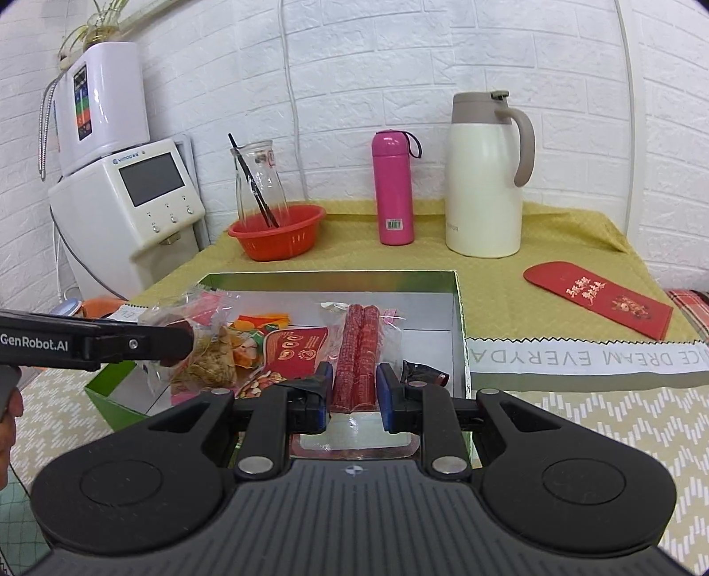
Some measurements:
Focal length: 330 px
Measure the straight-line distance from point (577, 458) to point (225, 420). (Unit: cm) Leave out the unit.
8.4
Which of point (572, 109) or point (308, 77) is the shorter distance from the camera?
point (572, 109)
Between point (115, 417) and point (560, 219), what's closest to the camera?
point (115, 417)
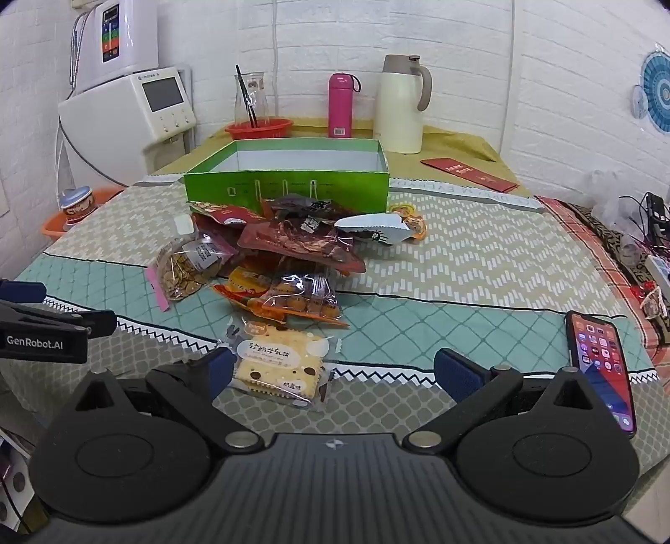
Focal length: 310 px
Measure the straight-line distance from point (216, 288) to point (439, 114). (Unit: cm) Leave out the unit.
79.3
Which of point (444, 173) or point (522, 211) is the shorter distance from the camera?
point (522, 211)
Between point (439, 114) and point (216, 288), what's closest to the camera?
point (216, 288)
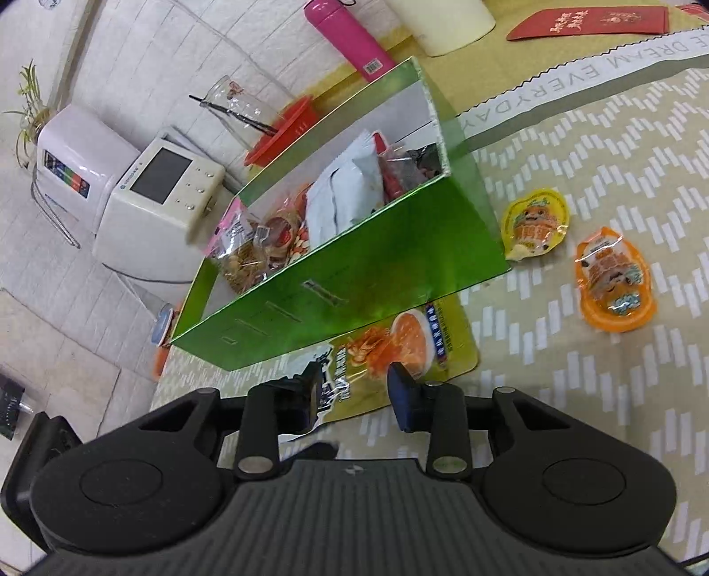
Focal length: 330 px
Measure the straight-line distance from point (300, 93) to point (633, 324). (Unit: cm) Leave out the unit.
69.6
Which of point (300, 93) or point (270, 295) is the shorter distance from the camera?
point (270, 295)
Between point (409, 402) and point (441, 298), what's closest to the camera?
point (409, 402)
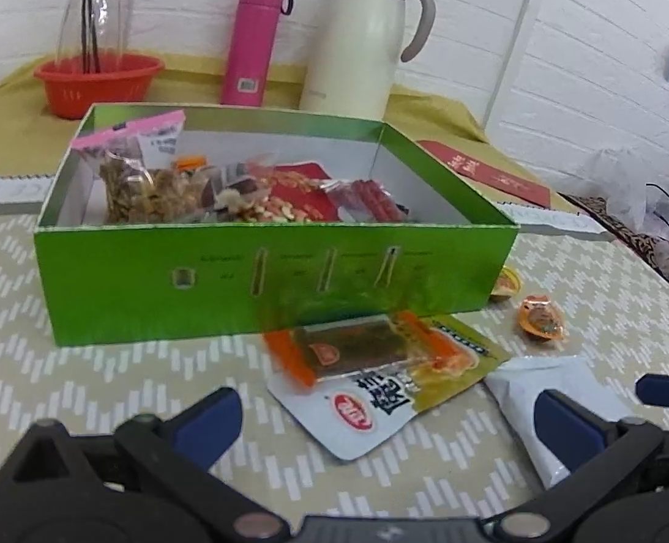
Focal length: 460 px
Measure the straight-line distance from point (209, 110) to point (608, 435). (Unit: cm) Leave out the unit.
37.1
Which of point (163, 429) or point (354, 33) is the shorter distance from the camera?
point (163, 429)
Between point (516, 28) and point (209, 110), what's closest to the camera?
point (209, 110)
